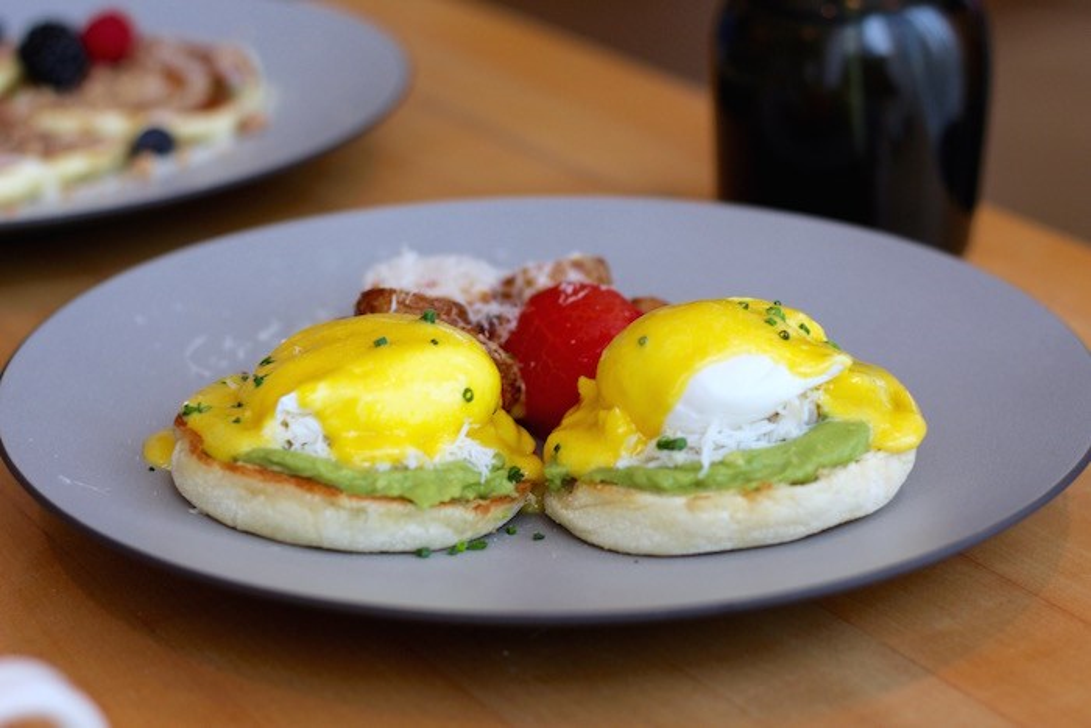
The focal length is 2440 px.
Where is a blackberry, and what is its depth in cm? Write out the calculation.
Pixel: (53, 56)
Endpoints: (28, 31), (81, 81)
Size in the image = sqrt((81 - 28)^2 + (81 - 31)^2) = 73 px
Physical size ≈ 2.6 cm
Distance = focal length * physical size / size in the image = 2440 * 2.6 / 73 = 86.9 cm
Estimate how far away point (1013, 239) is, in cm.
80.0
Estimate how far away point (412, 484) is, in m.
0.539
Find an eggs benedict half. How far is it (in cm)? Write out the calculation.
Pixel: (357, 440)
Endpoints: (145, 449), (526, 434)
Size in the image = sqrt((526 - 145)^2 + (449 - 434)^2) = 381 px
Physical size ≈ 8.6 cm
Distance = focal length * physical size / size in the image = 2440 * 8.6 / 381 = 55.1 cm
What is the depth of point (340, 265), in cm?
71.3
